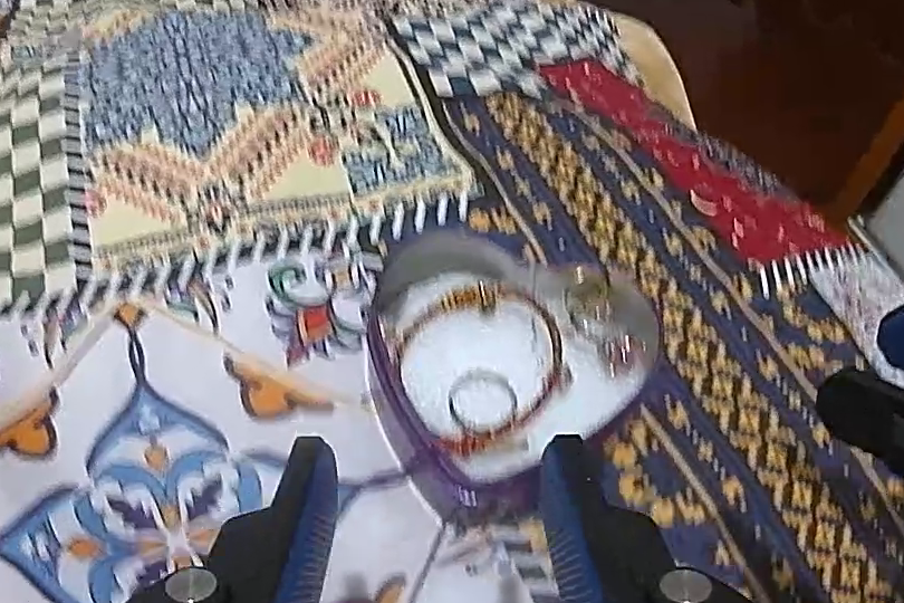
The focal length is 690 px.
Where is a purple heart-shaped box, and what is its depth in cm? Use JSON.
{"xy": [498, 479], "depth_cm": 18.9}
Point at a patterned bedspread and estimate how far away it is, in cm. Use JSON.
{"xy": [83, 171], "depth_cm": 27.2}
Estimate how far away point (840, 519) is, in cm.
21.1
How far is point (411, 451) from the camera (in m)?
0.207
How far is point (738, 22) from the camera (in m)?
1.918
